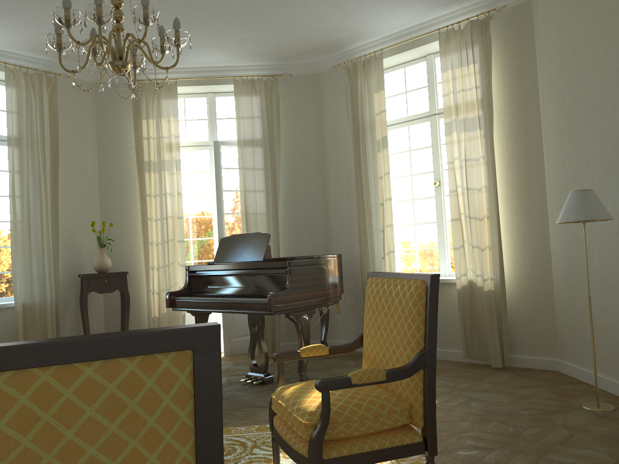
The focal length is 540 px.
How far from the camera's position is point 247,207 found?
6.47 meters

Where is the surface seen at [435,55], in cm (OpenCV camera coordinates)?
(143, -201, 608)

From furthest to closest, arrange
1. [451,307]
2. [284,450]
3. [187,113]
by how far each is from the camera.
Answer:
[187,113]
[451,307]
[284,450]

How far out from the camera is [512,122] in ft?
17.1

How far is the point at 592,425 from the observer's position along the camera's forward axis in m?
3.46

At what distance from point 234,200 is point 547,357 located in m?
4.00

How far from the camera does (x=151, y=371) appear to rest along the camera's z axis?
96 cm

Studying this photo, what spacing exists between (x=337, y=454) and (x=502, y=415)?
2048 millimetres

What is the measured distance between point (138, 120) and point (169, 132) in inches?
15.9

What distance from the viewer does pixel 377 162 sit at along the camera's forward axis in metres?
6.04

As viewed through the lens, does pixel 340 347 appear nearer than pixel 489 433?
Yes

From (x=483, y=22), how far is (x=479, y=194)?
66.1 inches

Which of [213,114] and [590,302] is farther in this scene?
[213,114]

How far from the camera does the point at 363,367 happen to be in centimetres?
283

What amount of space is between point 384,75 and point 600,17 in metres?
2.83

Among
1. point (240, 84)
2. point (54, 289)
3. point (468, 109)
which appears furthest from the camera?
point (240, 84)

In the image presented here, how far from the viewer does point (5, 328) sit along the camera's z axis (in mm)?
5745

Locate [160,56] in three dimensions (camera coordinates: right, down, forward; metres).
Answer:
(-1.74, -2.05, 6.25)

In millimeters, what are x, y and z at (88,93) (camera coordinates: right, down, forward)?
(-2730, -1714, 6624)

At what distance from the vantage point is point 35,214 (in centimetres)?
588

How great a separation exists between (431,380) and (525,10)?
422 cm

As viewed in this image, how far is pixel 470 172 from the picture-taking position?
531cm

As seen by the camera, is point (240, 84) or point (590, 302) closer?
point (590, 302)
